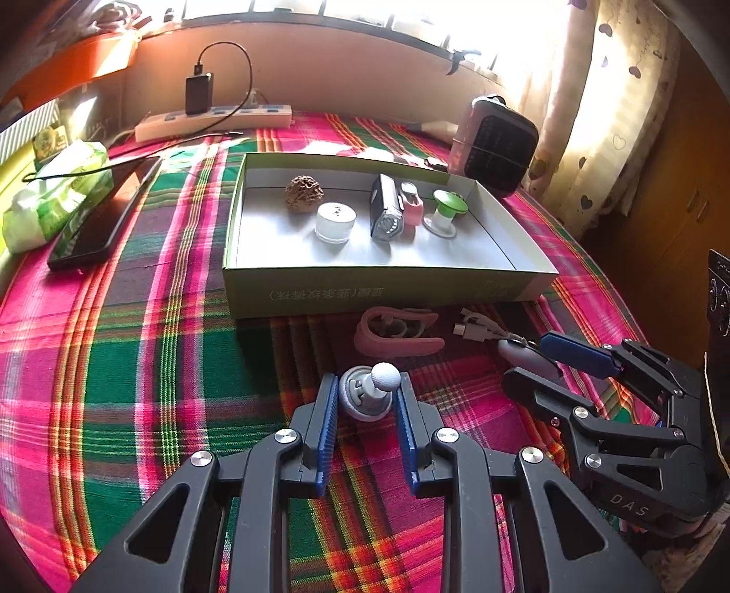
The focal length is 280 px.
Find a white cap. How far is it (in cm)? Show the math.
Position in the image: (336, 223)
Endpoints: (315, 217), (352, 228)
Size in pixels = √((352 − 315)² + (228 − 217)²) = 39 px
Real size ≈ 2.7 cm
Depth = focal length × real size / size in pixels = 280 × 2.7 / 39 = 19.4 cm
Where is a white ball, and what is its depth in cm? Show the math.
Position in the image: (385, 375)
Endpoints: (371, 377), (400, 377)
Size in pixels = 400 − 371 = 29 px
Real size ≈ 1.1 cm
Depth = focal length × real size / size in pixels = 280 × 1.1 / 29 = 10.6 cm
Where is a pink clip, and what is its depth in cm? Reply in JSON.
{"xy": [414, 211], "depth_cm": 22.1}
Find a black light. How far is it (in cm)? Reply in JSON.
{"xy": [387, 211], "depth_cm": 19.0}
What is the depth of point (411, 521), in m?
0.098
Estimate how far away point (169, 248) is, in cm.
15.7
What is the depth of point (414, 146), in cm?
42.9
